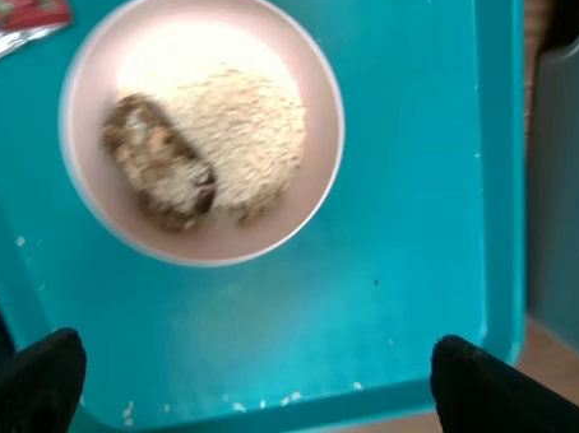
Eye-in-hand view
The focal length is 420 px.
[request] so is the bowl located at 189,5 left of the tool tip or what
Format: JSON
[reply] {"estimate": true}
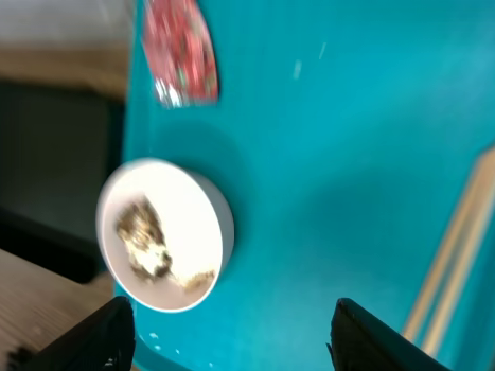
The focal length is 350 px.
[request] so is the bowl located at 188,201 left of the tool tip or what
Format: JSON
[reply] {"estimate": true}
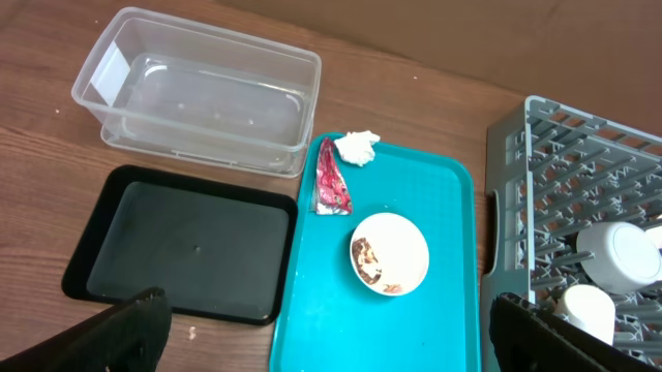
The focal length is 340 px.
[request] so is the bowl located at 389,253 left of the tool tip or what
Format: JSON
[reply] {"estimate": false}
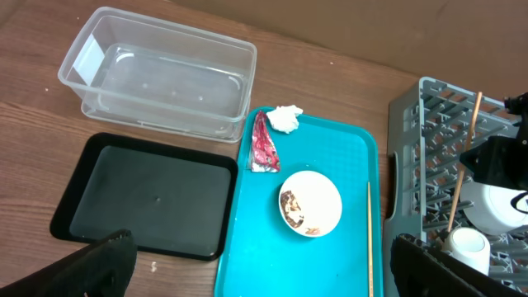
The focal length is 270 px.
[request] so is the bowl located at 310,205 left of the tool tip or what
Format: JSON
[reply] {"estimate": false}
